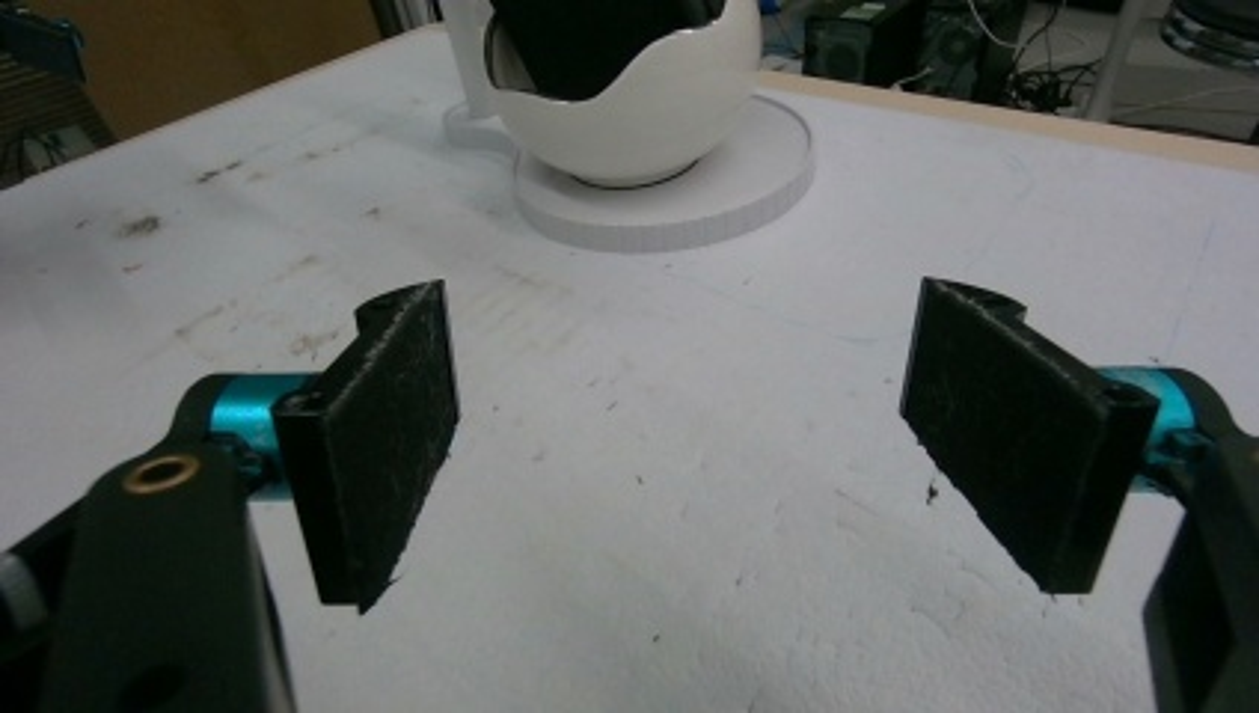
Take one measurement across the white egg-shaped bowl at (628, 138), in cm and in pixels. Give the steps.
True size: about 12.2 cm
Edges: (496, 110), (753, 87)
Apparent size = sqrt((753 - 496)^2 + (110 - 87)^2) = 258 px
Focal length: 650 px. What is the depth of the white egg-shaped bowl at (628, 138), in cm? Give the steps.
Distance = focal length * true size / apparent size = 650 * 12.2 / 258 = 30.7 cm
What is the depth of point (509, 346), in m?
0.27
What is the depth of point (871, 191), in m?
0.32
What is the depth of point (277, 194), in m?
0.41
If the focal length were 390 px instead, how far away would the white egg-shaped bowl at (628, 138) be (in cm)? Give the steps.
Distance = focal length * true size / apparent size = 390 * 12.2 / 258 = 18.4 cm
